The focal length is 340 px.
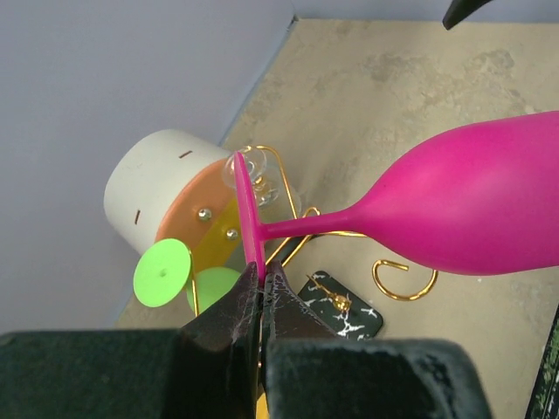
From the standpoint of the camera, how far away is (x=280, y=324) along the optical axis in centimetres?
8.1

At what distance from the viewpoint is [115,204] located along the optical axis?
0.53 m

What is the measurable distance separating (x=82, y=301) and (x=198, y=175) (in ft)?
1.37

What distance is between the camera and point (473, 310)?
19.49 inches

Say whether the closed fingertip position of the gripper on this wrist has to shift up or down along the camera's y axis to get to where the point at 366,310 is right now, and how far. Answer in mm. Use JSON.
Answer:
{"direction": "down", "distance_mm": 129}

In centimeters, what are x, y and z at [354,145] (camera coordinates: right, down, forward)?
(14.3, -13.6, 69.2)

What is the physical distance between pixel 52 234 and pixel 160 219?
0.918 ft

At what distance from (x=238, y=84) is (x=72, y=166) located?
0.44m

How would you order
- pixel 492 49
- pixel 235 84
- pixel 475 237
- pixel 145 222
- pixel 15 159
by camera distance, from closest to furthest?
pixel 475 237 < pixel 145 222 < pixel 15 159 < pixel 492 49 < pixel 235 84

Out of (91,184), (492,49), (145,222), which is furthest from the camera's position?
(492,49)

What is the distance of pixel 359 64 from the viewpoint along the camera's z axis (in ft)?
2.55

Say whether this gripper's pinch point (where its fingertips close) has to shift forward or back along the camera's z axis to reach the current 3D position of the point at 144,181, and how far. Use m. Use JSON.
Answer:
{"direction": "forward", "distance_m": 0.349}

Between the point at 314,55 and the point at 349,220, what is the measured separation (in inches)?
31.25

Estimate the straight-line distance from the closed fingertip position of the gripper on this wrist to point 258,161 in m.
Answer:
0.26

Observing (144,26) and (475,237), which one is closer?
(475,237)

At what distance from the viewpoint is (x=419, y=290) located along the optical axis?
1.748ft

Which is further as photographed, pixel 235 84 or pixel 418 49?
pixel 235 84

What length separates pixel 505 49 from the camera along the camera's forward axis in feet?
2.15

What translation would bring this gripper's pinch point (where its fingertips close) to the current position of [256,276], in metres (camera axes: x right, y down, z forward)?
(-0.002, -0.002, -0.025)

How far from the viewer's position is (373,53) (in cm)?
77.5

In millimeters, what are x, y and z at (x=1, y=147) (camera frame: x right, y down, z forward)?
(-421, -97, 500)

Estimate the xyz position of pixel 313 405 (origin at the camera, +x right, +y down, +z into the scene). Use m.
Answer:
(0.003, 0.017, 0.029)

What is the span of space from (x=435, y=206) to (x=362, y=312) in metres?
0.43

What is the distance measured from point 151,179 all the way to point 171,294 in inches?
8.31

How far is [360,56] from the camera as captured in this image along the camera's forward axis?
78.6cm

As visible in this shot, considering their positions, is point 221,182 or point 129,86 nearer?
point 221,182

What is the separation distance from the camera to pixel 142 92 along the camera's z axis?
658mm
